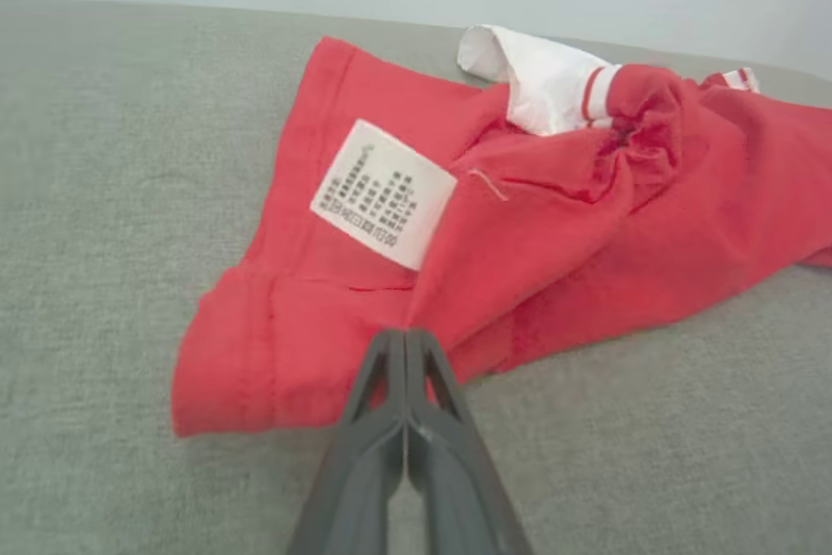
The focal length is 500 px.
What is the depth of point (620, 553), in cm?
14.7
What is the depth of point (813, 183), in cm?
22.7
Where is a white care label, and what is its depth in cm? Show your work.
Pixel: (382, 192)
Opposite edges: (359, 241), (413, 151)
Size in the image = √((413 - 359)² + (241 - 151)²) = 105 px
Actual size ≈ 2.8 cm
Distance = focal length · actual size / size in the image = 500 · 2.8 / 105 = 13.3 cm
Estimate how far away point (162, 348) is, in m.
0.154
